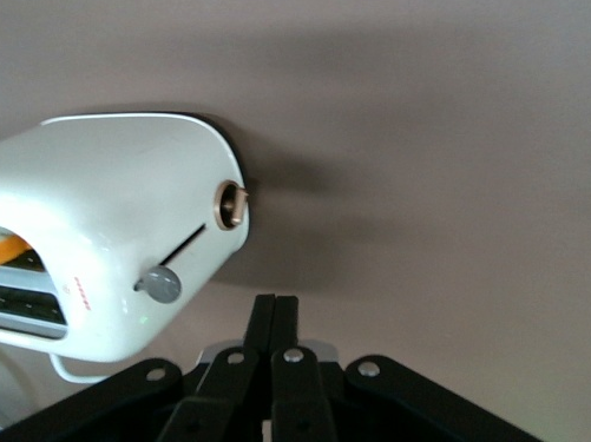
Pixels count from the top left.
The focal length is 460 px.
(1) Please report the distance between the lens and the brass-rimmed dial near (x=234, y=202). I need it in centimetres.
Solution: 35.4 cm, roughly.
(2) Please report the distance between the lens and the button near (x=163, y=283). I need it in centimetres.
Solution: 26.1 cm, roughly.
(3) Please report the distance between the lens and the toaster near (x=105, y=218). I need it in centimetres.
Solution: 25.7 cm, roughly.
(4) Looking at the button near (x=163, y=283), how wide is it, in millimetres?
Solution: Just about 25 mm.
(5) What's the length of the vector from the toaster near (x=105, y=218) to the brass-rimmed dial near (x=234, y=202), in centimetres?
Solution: Somewhere around 11.2 cm.
